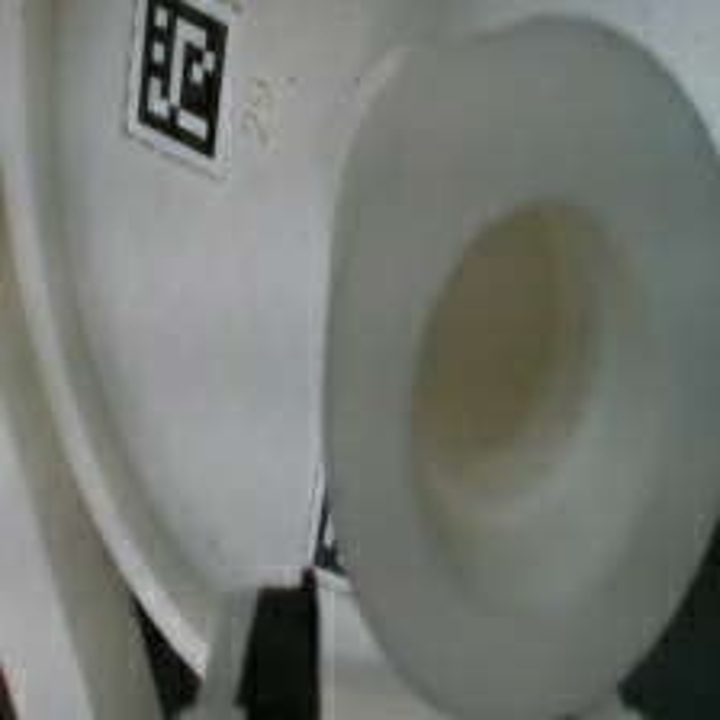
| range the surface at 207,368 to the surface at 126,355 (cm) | 2.3 |
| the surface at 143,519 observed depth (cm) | 15.7 |
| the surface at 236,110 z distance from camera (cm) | 13.9 |
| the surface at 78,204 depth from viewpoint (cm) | 14.2 |
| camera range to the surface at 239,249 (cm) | 14.6 |
